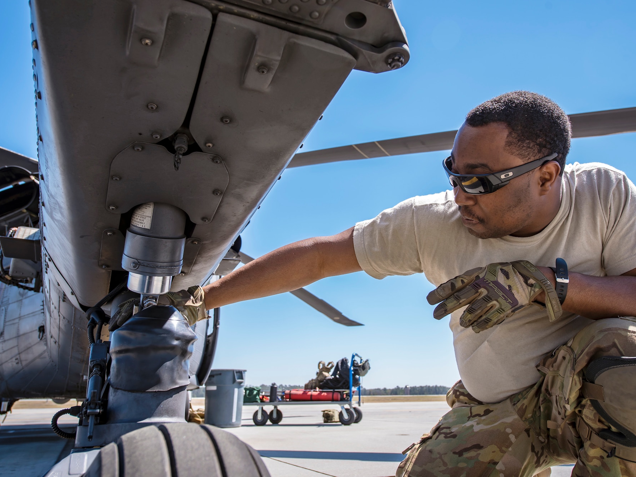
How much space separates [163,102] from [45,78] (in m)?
0.26

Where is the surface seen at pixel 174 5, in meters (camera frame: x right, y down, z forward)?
(-0.29, -0.48, 0.99)

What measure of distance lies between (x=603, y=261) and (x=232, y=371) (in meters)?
6.46

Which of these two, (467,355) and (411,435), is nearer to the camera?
(467,355)

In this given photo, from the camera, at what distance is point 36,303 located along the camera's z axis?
186 inches

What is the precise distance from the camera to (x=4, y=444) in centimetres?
484

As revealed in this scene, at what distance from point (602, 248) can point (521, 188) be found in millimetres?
423

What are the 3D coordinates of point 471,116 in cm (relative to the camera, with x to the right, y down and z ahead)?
(57, -45, 178)

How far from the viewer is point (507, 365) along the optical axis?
5.84 ft

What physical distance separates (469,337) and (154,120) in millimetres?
1410

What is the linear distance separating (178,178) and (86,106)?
0.35 metres

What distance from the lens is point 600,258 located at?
1.81m

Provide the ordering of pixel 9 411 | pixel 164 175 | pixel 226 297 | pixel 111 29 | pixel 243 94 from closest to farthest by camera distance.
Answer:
1. pixel 111 29
2. pixel 243 94
3. pixel 164 175
4. pixel 226 297
5. pixel 9 411

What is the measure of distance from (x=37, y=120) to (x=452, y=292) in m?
1.36

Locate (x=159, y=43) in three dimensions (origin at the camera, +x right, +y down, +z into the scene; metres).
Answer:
(-0.34, -0.43, 1.05)

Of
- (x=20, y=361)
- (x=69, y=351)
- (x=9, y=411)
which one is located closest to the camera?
(x=69, y=351)

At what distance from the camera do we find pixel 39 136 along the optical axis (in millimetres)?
1559

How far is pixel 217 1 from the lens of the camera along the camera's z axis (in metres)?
1.02

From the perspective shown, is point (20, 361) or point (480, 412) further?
point (20, 361)

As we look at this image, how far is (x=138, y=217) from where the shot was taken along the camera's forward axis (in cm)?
154

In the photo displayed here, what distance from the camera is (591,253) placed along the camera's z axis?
5.87 ft

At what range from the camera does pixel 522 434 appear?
5.55ft

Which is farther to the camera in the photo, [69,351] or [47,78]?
[69,351]
